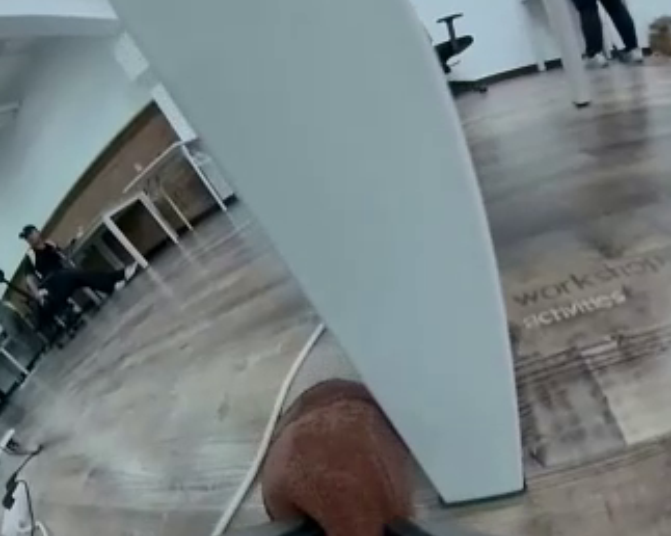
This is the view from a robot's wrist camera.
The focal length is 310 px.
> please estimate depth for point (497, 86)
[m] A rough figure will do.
Estimated at 2.38m.
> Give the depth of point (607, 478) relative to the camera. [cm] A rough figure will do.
I'd say 12cm.
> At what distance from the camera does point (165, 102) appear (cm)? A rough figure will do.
Maybe 297cm.
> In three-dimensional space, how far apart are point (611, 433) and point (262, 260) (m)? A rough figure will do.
Roughly 0.79m.
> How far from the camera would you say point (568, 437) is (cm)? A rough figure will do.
Close to 15cm.
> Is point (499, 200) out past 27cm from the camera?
Yes.
